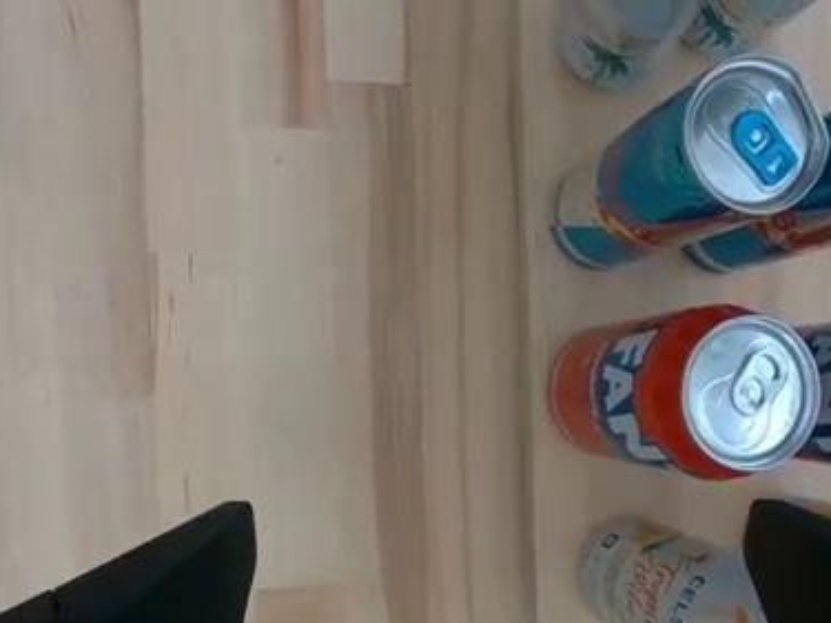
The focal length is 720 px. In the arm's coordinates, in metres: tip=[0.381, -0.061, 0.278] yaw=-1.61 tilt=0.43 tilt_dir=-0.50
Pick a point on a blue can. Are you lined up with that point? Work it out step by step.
Blue can: pixel (716, 162)
Going straight down, the gripper lands at: (353, 449)
Gap right in the picture: about 0.102 m
Gap up in the picture: about 0.100 m
Picture right, in the arm's axes = (cos(yaw), sin(yaw)) = (cos(-1.61), sin(-1.61)) = (-0.039, -0.999)
Picture up, in the arm's axes = (-sin(yaw), cos(yaw)) = (0.999, -0.039)
Move = gap right * picture right + gap up * picture up = 0.102 * (-0.039, -0.999) + 0.100 * (0.999, -0.039) = (0.096, -0.106) m
Goal = tip + move = (0.381, -0.061) + (0.096, -0.106) = (0.477, -0.167) m
Distance to move = sqrt(0.096^2 + (-0.106)^2) = 0.143 m
Lined up (within 0.02 m)? 0.143 >= 0.02, so no
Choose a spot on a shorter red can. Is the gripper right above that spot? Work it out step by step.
Shorter red can: pixel (685, 389)
Going straight down, the gripper lands at: (353, 449)
Gap right in the picture: about 0.099 m
Gap up in the picture: about 0.027 m
Picture right, in the arm's axes = (cos(yaw), sin(yaw)) = (cos(-1.61), sin(-1.61)) = (-0.039, -0.999)
Picture up, in the arm's axes = (-sin(yaw), cos(yaw)) = (0.999, -0.039)
Move = gap right * picture right + gap up * picture up = 0.099 * (-0.039, -0.999) + 0.027 * (0.999, -0.039) = (0.023, -0.100) m
Goal = tip + move = (0.381, -0.061) + (0.023, -0.100) = (0.404, -0.161) m
Distance to move = sqrt(0.023^2 + (-0.100)^2) = 0.103 m
Lined up (within 0.02 m)? 0.103 >= 0.02, so no
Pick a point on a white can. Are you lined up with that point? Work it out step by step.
White can: pixel (665, 586)
Going straight down, the gripper lands at: (353, 449)
Gap right in the picture: about 0.116 m
Gap up in the picture: about -0.050 m
Picture right, in the arm's axes = (cos(yaw), sin(yaw)) = (cos(-1.61), sin(-1.61)) = (-0.039, -0.999)
Picture up, in the arm's axes = (-sin(yaw), cos(yaw)) = (0.999, -0.039)
Move = gap right * picture right + gap up * picture up = 0.116 * (-0.039, -0.999) + (-0.050) * (0.999, -0.039) = (-0.054, -0.114) m
Goal = tip + move = (0.381, -0.061) + (-0.054, -0.114) = (0.327, -0.175) m
Distance to move = sqrt((-0.054)^2 + (-0.114)^2) = 0.126 m
Lined up (within 0.02 m)? 0.126 >= 0.02, so no
